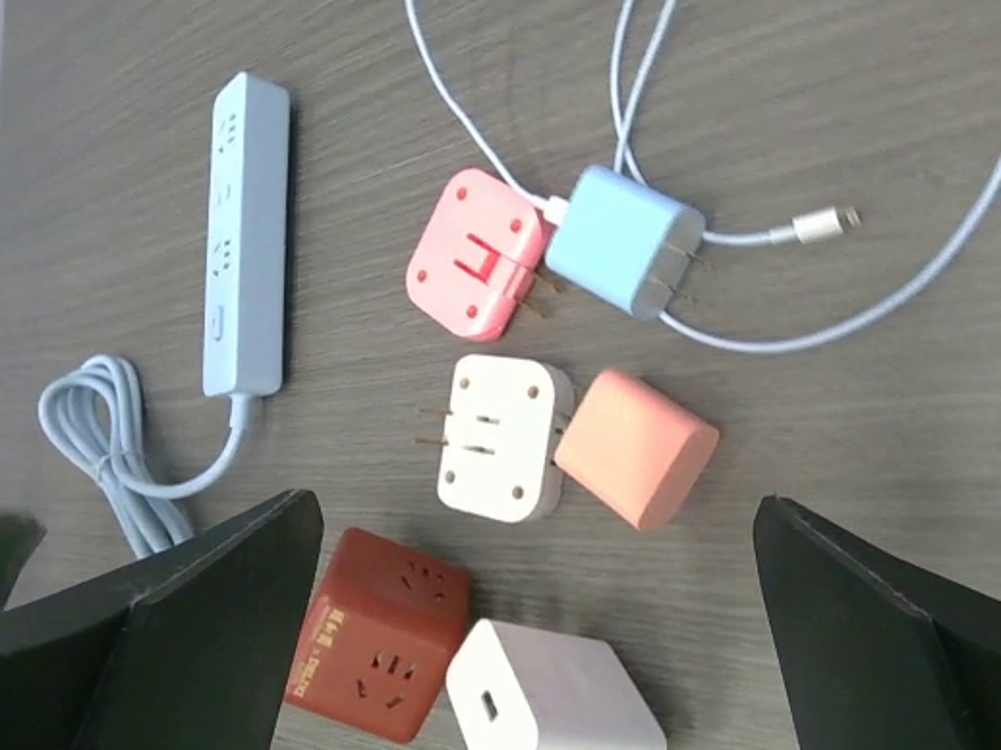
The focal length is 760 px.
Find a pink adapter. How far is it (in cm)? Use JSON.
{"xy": [482, 242], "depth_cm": 31.8}
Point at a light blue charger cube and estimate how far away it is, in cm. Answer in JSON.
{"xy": [625, 244], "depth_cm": 26.4}
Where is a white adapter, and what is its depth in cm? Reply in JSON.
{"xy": [559, 727], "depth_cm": 22.7}
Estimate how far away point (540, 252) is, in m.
0.311
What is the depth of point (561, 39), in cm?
32.3
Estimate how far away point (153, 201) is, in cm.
50.8
